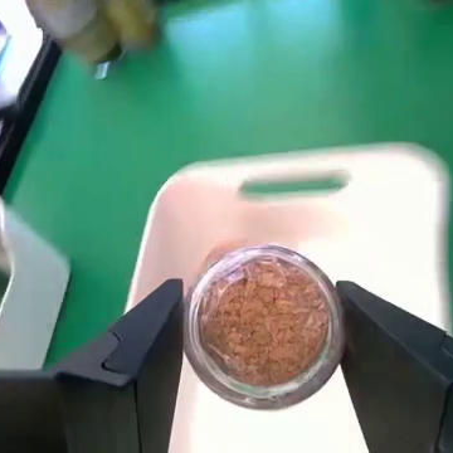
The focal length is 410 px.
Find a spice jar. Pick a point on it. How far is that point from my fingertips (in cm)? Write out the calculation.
Where the fingertips would meet: pixel (248, 302), depth ≈ 11.0 cm
Spice jar: pixel (264, 334), depth ≈ 8.8 cm
Ahead = object depth − fingertip depth = 8.8 − 11.0 = -2.2 cm
Right of the fingertips ≈ 0.2 cm
Down from the fingertips ≈ 0.3 cm
Total distance = √(ahead² + right² + down²) = √((-2.2)² + 0.2² + 0.3²) = 2.2 cm
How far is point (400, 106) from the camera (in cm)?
28.6
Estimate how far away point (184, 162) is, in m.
0.341
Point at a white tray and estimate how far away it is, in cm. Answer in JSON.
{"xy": [365, 228], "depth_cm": 23.7}
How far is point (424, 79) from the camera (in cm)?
28.9
